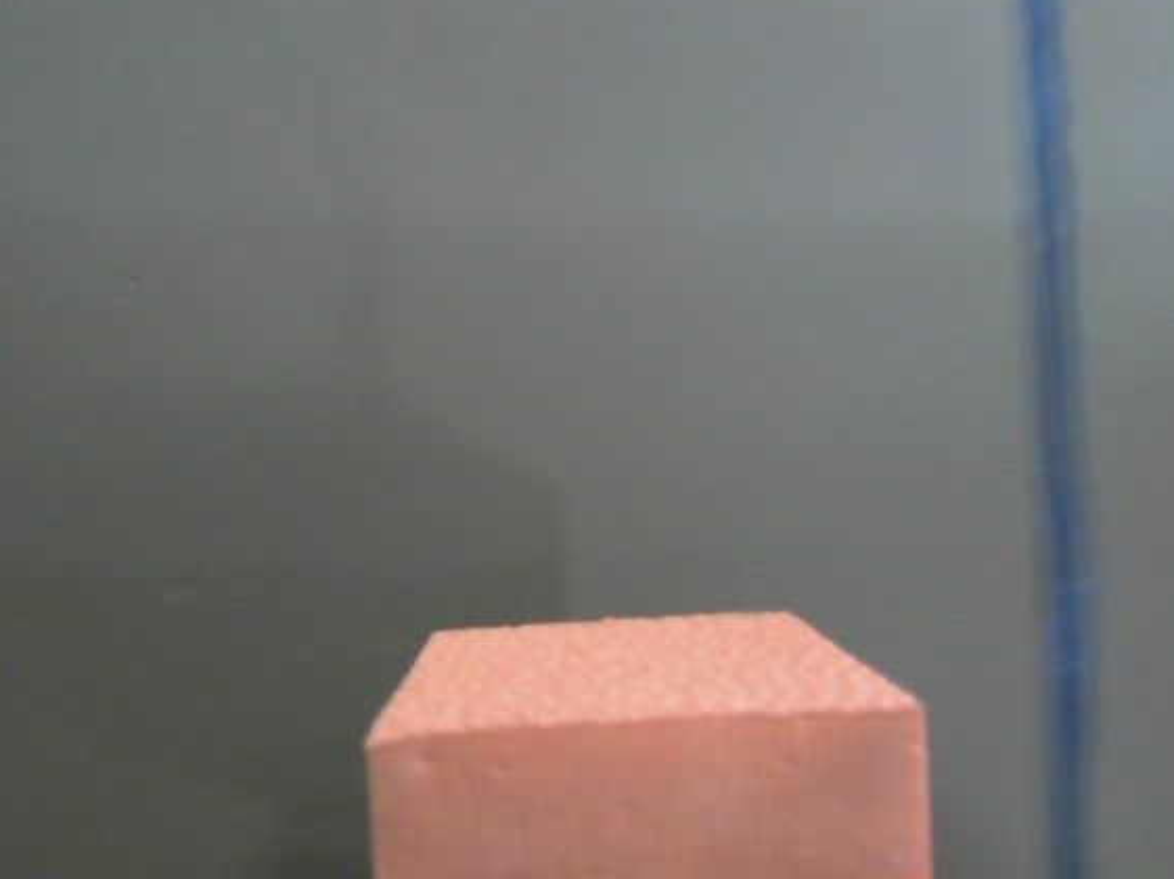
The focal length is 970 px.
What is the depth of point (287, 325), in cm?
21.7
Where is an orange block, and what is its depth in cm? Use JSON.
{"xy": [706, 744], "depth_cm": 10.8}
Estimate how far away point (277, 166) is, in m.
0.22
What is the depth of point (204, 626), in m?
0.21
